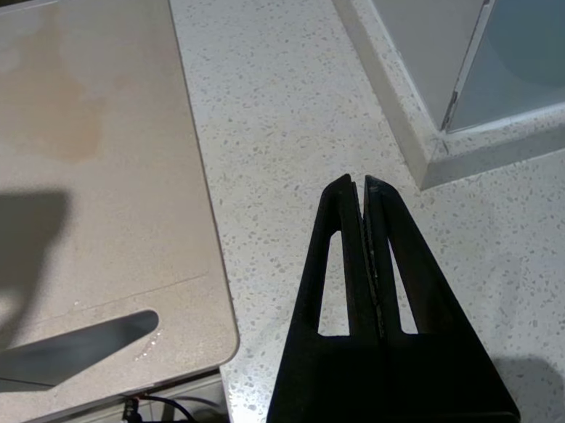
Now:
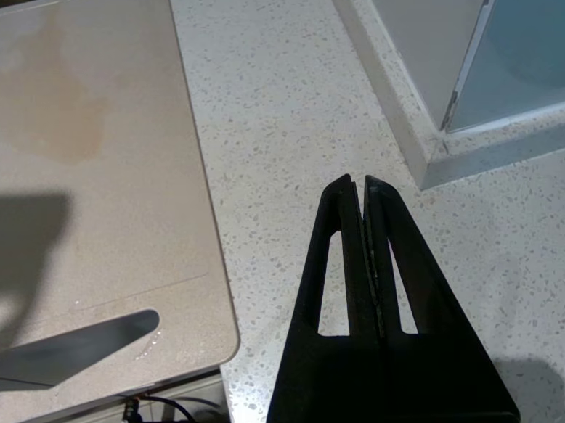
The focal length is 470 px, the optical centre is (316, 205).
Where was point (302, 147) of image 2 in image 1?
[302, 147]
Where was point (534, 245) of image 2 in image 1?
[535, 245]
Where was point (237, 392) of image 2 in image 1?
[237, 393]
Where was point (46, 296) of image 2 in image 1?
[45, 296]
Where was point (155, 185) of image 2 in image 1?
[154, 185]
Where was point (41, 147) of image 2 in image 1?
[39, 147]
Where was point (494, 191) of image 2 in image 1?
[495, 191]
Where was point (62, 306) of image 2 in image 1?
[61, 307]
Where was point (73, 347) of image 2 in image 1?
[72, 348]
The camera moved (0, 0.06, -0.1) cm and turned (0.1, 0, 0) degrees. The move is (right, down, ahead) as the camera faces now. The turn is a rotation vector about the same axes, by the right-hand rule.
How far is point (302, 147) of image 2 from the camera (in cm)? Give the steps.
In image 1: (302, 147)
Lens distortion: small
With the camera's turn undone = (302, 147) rotated by (-0.1, 0, 0) degrees = (302, 148)
Shift in y = 148 − 147 = 1 px, too small to triangulate
Depth ≈ 38.5 cm
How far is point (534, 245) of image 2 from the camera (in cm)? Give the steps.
In image 1: (535, 245)
Lens distortion: small
With the camera's turn undone = (535, 245) rotated by (-0.1, 0, 0) degrees = (535, 246)
Shift in x = 535 − 534 = 1 px, too small to triangulate
Depth ≈ 34.3 cm
